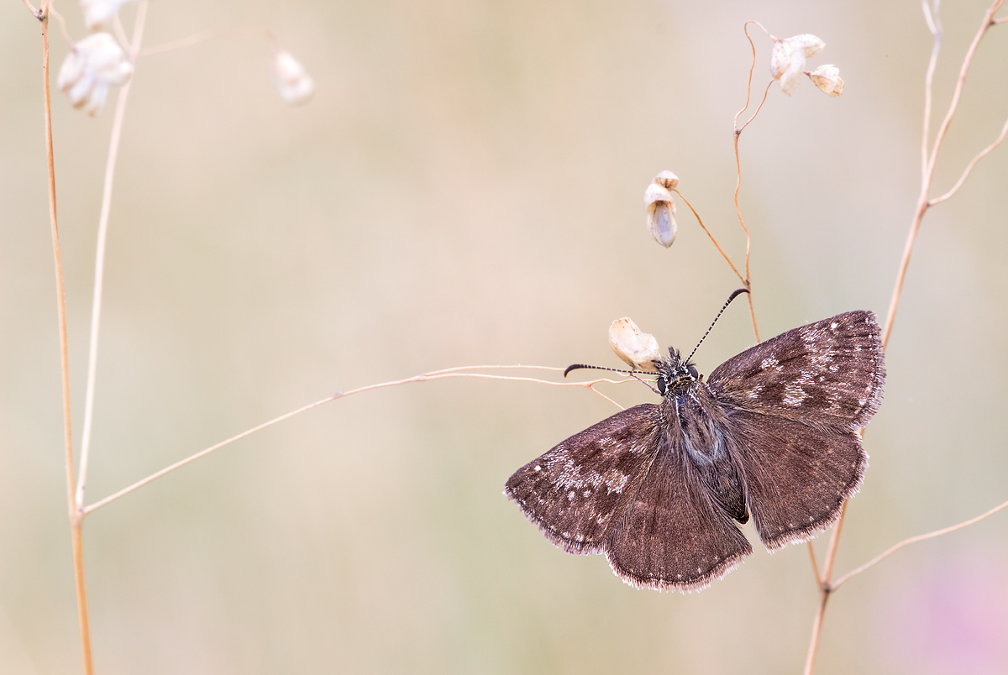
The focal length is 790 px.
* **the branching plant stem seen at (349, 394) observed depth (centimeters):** 5.7
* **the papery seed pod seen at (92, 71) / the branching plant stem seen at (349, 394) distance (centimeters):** 2.7
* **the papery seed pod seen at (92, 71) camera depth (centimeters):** 5.2
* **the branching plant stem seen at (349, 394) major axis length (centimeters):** 4.0
